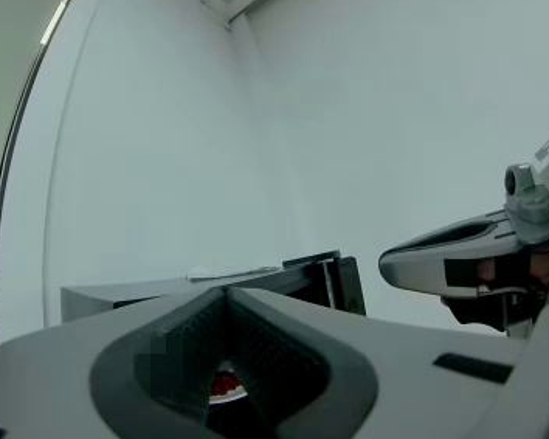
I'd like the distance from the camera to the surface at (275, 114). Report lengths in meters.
Around 1.345 meters

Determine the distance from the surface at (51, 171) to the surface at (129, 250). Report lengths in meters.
Around 0.302 meters

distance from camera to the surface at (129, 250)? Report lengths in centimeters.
Around 58.4 centimeters

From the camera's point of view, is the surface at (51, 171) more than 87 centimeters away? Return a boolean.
False

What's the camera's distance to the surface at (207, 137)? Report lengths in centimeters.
Around 94.3 centimeters

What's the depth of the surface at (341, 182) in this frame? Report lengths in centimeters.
Around 117.4 centimeters

